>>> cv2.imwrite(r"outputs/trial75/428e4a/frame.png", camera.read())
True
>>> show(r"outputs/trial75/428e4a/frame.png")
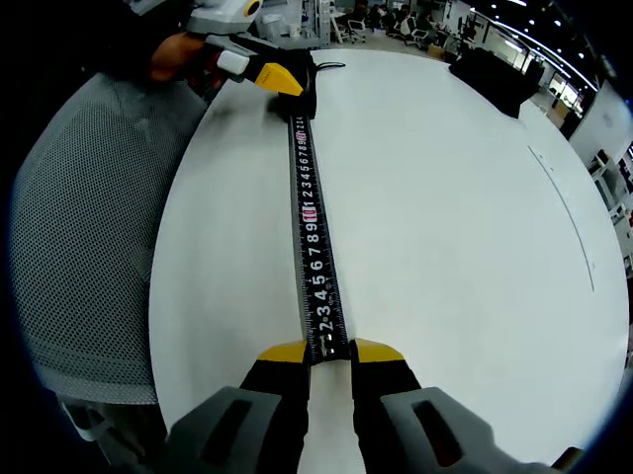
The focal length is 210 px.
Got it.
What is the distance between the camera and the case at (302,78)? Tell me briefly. 0.173 m or so.
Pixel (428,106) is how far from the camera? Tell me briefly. It's 0.245 m away.
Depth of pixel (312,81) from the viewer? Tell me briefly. The camera is 0.185 m from pixel (312,81).
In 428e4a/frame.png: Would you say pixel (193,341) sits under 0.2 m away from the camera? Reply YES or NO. YES
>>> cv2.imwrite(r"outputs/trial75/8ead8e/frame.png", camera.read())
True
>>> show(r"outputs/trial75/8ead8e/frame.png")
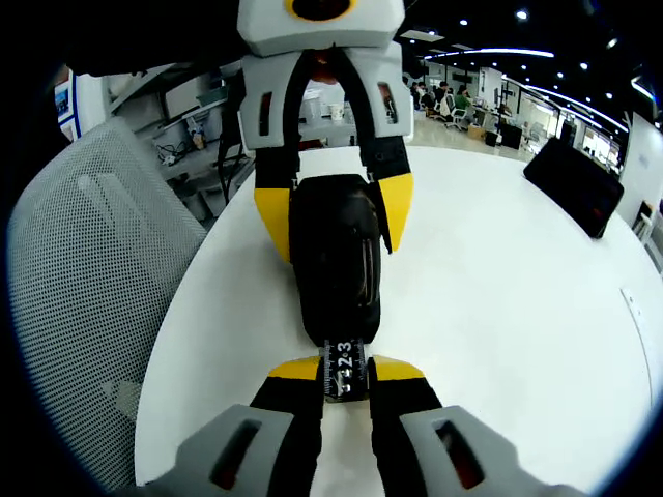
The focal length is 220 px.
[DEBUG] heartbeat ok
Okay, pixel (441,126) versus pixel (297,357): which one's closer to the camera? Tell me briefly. Pixel (297,357) is nearer.
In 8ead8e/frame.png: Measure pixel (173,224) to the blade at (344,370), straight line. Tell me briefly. 0.232 m or so.
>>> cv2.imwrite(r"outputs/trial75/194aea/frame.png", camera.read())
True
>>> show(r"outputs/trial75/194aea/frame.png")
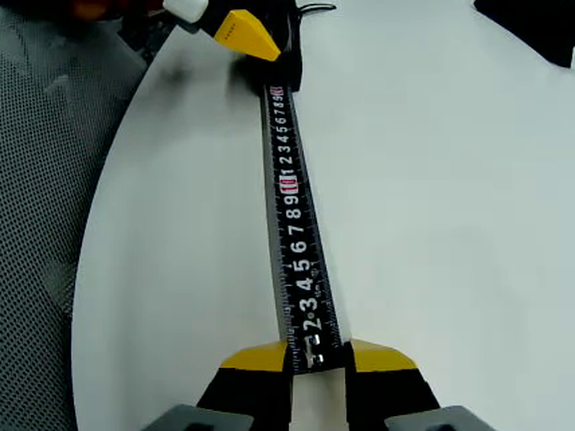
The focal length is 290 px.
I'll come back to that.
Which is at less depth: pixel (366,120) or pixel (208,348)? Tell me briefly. Pixel (208,348), it seems.
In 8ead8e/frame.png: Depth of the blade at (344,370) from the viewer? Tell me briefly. Its depth is about 0.107 m.
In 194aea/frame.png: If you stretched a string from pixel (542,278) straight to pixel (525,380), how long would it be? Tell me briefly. Estimated: 0.066 m.
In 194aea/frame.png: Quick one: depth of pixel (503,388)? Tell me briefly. That's 0.097 m.
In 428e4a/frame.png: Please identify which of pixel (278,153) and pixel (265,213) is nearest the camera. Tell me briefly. The nearer one is pixel (265,213).
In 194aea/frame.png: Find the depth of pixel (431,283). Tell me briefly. 0.135 m or so.
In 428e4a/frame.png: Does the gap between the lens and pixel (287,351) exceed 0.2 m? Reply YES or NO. NO
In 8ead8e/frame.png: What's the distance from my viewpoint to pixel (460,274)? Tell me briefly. I'd say 0.166 m.
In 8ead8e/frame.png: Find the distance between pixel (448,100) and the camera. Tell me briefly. Close to 3.475 m.
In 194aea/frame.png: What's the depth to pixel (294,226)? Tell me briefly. I'd estimate 0.147 m.
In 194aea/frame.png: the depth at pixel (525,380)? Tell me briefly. I'd say 0.095 m.
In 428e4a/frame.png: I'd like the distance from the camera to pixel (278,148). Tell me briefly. Around 0.202 m.
